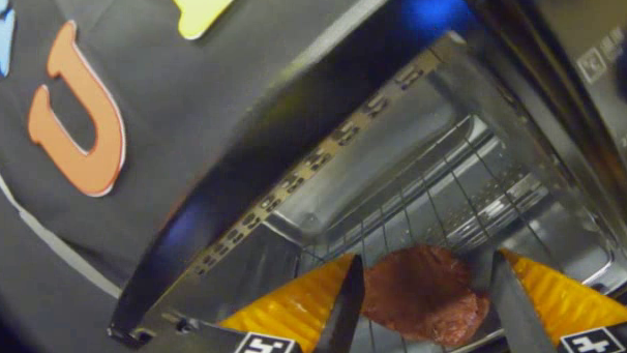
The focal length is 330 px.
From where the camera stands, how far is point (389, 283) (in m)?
0.167

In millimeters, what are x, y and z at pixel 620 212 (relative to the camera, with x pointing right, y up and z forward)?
(82, -17, 64)

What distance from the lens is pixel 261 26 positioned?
41.5cm

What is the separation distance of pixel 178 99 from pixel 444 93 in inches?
15.76

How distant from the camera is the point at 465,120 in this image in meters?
0.263

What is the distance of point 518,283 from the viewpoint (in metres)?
0.095

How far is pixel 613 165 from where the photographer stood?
0.053 meters

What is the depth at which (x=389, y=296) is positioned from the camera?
0.532ft

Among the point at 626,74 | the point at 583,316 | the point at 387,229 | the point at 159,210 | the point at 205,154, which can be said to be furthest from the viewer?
the point at 159,210

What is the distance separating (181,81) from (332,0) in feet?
0.867

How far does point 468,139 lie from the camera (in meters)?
0.249

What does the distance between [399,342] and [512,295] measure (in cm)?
10.7

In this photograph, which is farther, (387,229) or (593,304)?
(387,229)

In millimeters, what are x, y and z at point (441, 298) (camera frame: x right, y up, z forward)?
(55, -70, 143)

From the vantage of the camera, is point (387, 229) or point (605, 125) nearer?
point (605, 125)

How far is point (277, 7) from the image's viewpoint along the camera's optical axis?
1.310 ft

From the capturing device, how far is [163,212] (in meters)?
0.572

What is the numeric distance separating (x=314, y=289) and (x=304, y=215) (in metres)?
0.233

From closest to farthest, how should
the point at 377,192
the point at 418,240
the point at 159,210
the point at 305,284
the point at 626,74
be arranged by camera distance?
the point at 626,74, the point at 305,284, the point at 418,240, the point at 377,192, the point at 159,210

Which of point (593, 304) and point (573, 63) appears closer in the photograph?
point (573, 63)

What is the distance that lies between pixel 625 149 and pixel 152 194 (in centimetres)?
63.4

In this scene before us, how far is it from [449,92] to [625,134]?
231mm

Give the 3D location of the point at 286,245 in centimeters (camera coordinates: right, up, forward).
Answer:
(-3.2, -8.3, 34.4)
